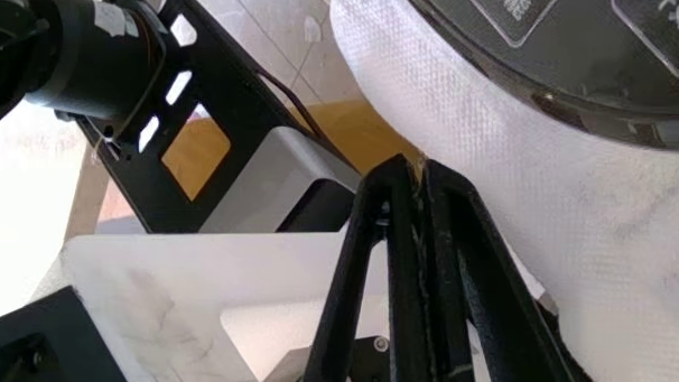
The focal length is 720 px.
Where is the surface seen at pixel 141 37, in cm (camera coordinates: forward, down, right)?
(51.5, -10.7, -13.8)

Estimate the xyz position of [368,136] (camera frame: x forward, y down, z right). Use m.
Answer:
(0.487, -0.036, 0.019)

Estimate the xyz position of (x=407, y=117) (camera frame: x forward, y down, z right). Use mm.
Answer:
(410, -41, 38)

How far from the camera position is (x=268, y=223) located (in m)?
0.465

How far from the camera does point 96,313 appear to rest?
0.739ft

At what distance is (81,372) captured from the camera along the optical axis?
212 mm

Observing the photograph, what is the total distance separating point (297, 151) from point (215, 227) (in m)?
0.088

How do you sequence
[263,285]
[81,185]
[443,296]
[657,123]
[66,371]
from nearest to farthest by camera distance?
[443,296], [657,123], [66,371], [263,285], [81,185]

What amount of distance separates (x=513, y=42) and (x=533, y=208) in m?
0.232

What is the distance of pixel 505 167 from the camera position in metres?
0.380

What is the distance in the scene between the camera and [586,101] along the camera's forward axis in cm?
14.7

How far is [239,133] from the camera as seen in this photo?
487 millimetres

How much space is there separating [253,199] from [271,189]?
1.8cm

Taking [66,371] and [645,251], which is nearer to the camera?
[66,371]

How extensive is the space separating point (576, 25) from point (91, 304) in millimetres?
164

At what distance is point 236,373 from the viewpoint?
24.6 centimetres

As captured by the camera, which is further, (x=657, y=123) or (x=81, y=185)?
(x=81, y=185)

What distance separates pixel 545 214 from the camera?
0.372m

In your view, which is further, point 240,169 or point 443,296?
point 240,169

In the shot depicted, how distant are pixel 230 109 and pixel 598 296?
0.266 m

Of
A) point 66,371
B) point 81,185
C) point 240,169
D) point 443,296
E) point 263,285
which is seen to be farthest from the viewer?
point 81,185

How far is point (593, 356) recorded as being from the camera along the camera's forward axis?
37.0 cm

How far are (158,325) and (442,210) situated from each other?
0.152 meters
